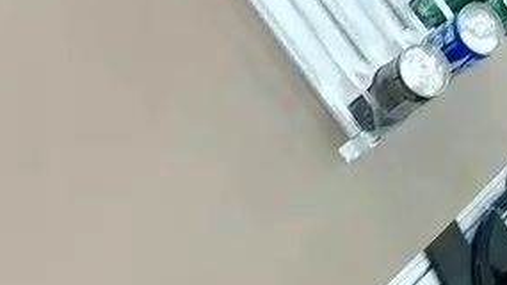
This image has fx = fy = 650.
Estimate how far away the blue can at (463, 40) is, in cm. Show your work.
Real span ≈ 6.5 cm
Opposite edges: (445, 55), (497, 15)
Span in pixels = √((497 - 445)² + (55 - 15)²) = 66 px
Distance = focal length × real span / span in pixels = 650 × 6.5 / 66 = 64.0 cm
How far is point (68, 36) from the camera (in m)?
0.574
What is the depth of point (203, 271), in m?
0.568
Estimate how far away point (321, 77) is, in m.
0.665
